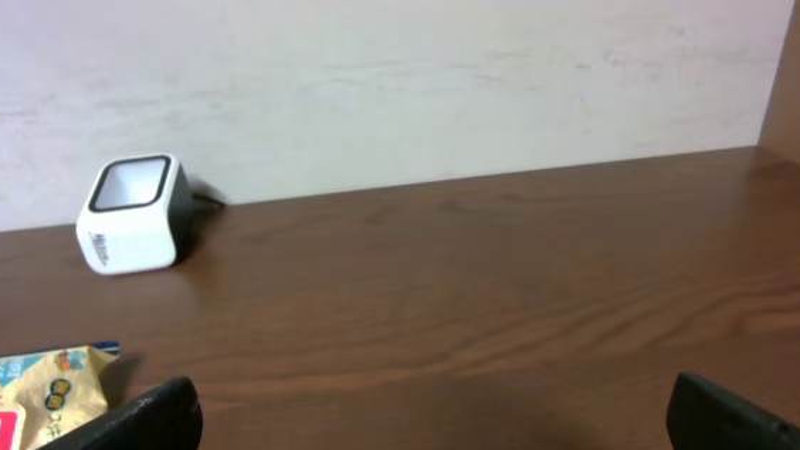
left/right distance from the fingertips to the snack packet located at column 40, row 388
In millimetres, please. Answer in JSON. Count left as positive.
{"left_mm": 235}
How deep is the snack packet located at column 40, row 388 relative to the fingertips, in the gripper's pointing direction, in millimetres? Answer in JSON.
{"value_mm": 143}
